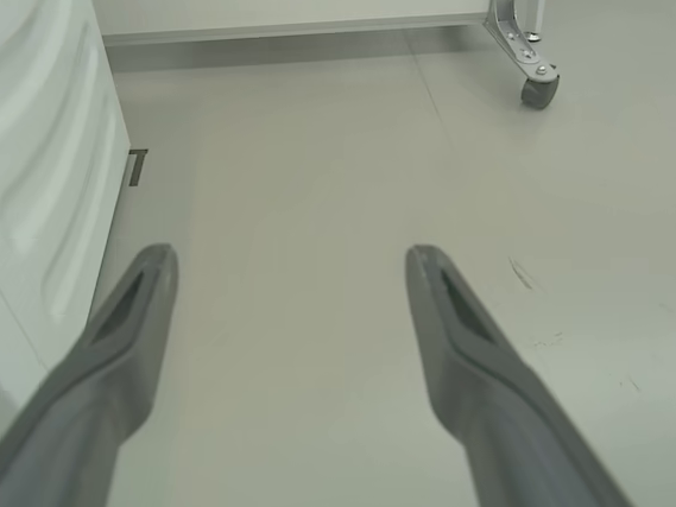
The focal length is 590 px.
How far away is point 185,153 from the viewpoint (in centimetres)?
86.3

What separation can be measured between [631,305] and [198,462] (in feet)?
1.555

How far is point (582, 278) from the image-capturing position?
68.5 centimetres

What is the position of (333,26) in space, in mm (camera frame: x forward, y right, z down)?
(1008, -14, -390)

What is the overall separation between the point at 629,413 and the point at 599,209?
29.6 centimetres

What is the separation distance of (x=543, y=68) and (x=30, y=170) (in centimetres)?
75.6

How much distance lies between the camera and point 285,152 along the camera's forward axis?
86.0 cm

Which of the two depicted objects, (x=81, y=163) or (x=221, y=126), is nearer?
(x=81, y=163)

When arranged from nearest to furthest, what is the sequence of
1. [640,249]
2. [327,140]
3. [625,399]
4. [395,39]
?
[625,399], [640,249], [327,140], [395,39]

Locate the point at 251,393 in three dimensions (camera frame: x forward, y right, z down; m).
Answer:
(0.565, -0.088, 0.138)

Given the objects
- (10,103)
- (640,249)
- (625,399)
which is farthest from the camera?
(640,249)

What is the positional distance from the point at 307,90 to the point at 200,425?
2.082ft

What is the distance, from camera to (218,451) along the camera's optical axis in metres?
0.521

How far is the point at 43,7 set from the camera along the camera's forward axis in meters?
0.523

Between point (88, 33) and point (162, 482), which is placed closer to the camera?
point (162, 482)

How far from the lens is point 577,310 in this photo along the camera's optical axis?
651 mm

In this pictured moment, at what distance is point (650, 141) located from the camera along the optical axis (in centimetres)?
87.5

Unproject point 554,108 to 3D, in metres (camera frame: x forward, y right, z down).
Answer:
(0.945, 0.327, -0.224)

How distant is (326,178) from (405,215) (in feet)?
0.426

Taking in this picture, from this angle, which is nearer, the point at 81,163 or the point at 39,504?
the point at 39,504

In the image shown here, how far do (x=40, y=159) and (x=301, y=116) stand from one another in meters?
0.499

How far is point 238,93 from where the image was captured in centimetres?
98.9

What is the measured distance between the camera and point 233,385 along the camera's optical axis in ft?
1.879
